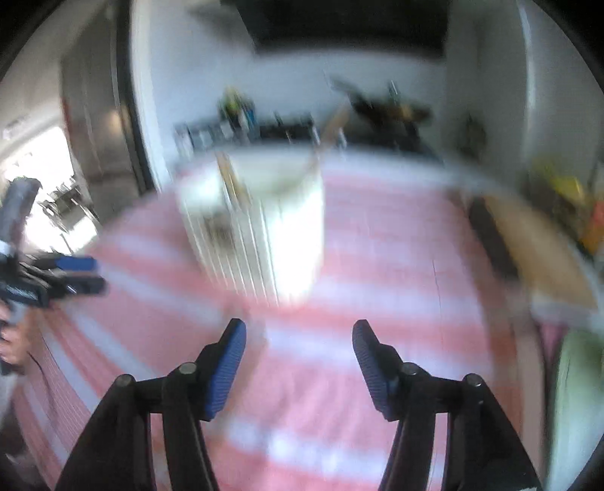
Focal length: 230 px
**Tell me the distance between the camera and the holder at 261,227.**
roughly 212 mm

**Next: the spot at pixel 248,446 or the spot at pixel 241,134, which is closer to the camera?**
the spot at pixel 248,446

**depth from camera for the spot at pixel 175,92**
roughly 678 mm

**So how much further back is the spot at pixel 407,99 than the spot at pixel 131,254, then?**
roughly 439 mm

